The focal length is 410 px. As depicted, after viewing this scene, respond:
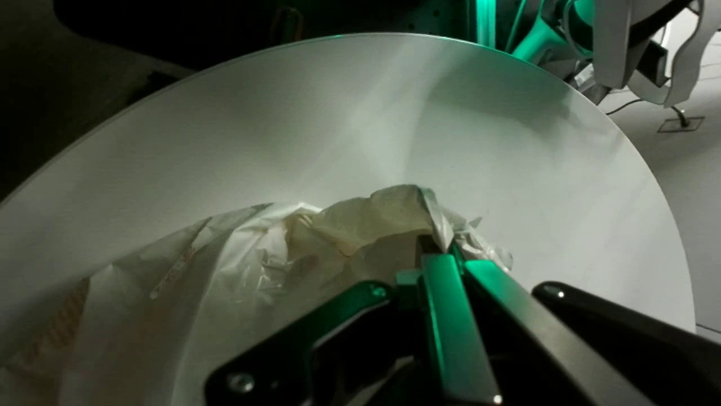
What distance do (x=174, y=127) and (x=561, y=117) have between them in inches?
15.21

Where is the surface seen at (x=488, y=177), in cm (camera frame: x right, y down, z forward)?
(12.9, -2.8, 42.4)

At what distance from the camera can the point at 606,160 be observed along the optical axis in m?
0.481

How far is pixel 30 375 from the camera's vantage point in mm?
295

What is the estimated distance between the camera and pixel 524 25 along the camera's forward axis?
452 mm

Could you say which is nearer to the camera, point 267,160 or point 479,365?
point 479,365

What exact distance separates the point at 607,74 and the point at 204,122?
38.9 centimetres

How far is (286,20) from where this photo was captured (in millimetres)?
405

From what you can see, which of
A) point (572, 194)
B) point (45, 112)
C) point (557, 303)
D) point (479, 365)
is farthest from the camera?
point (45, 112)

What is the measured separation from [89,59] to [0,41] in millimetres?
207

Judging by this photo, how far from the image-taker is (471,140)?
41.4cm

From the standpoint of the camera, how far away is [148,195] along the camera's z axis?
0.319 metres

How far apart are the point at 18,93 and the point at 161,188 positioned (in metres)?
1.199

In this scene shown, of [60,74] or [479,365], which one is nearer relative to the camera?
[479,365]

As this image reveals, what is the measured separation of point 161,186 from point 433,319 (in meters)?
0.286

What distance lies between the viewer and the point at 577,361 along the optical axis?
82 mm

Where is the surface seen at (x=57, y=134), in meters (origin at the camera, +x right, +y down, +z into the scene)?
(-0.885, -0.205, 1.201)

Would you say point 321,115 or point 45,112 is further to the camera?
point 45,112

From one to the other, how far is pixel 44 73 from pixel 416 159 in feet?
4.181

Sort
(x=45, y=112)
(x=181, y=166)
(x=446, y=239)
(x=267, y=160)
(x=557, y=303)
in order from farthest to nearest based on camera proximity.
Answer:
1. (x=45, y=112)
2. (x=267, y=160)
3. (x=181, y=166)
4. (x=446, y=239)
5. (x=557, y=303)

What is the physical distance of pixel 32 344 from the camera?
302 millimetres

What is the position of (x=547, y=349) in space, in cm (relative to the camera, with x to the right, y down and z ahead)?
(3.9, 3.1, 8.8)

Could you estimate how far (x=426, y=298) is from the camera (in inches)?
4.31
